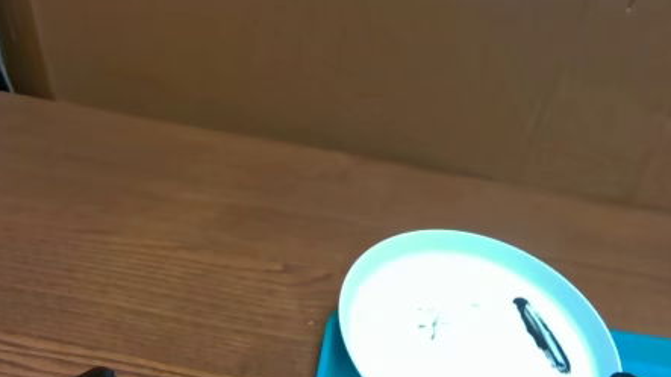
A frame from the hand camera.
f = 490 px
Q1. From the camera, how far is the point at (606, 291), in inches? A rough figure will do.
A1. 17

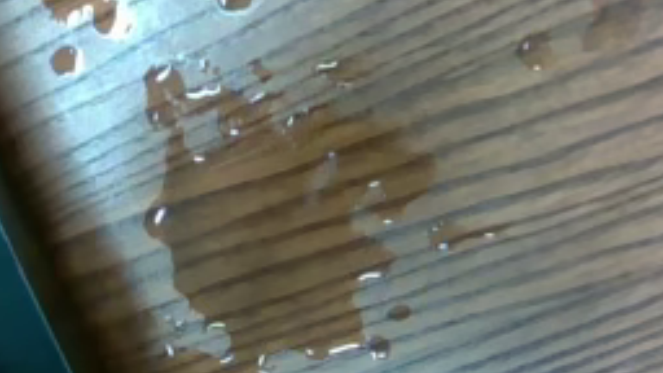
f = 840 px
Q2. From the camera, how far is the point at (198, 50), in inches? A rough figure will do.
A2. 9

